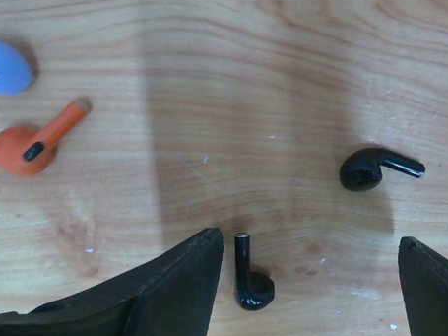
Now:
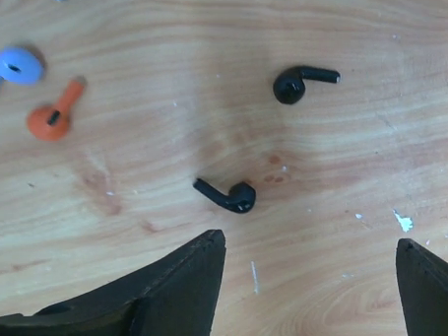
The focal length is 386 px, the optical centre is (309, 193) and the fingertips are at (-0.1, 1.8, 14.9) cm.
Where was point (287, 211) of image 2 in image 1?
[310, 309]
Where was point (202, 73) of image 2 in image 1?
[253, 129]
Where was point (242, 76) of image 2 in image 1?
[304, 143]
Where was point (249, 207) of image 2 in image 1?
[263, 304]
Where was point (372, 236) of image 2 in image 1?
out of view
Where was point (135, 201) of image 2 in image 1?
[120, 265]
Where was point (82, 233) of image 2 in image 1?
[37, 291]
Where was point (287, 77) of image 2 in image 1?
[362, 159]
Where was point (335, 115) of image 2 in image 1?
[402, 212]
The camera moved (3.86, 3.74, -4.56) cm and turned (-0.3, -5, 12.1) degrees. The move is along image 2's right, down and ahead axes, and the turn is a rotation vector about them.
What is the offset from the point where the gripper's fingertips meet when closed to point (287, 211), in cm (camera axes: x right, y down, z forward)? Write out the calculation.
In image 1: (310, 309)
Lens distortion: small
Without the rotation = (310, 309) rotated by (0.3, 5, -12.1) degrees = (368, 301)
Parallax in y = 301 - 211 = 90 px
Pixels from centre = 301 - 193 = 108 px
Depth = (focal length * move down - pixels from centre * move ahead) / parallax = (386 * 3.74 - 108 * (-4.56)) / 90 = (1443.64 - (-492.48)) / 90 = 1936.12 / 90 = 21.5 cm
Right of the camera = (x - centre x) * depth / focal length = (287 - 309) * 21.5 / 386 = -1.2 cm
Down from the camera = (y - centre y) * depth / focal length = (211 - 193) * 21.5 / 386 = 1.0 cm
From the fingertips = (right, down, depth) - fingertips = (-1.2, 1.0, 21.5) - (-0.1, 1.8, 14.9) = (-1.1, -0.8, 6.6) cm
Would closing now pinch that exact spot? no
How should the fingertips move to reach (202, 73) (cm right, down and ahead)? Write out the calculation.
In image 1: (253, 129)
Lens distortion: small
Without the rotation = (253, 129) rotated by (0.3, 5, -12.1) degrees = (275, 137)
Parallax in x = 275 - 202 = 73 px
Pixels from centre = 275 - 309 = -34 px
Depth = (focal length * move right - pixels from centre * move ahead) / parallax = (386 * 3.86 - (-34) * (-4.56)) / 73 = (1489.96 - 155.04) / 73 = 1334.92 / 73 = 18.3 cm
Right of the camera = (x - centre x) * depth / focal length = (202 - 309) * 18.3 / 386 = -5.1 cm
Down from the camera = (y - centre y) * depth / focal length = (73 - 193) * 18.3 / 386 = -5.7 cm
From the fingertips = (right, down, depth) - fingertips = (-5.1, -5.7, 18.3) - (-0.1, 1.8, 14.9) = (-5.0, -7.5, 3.4) cm
Would closing now pinch that exact spot? no
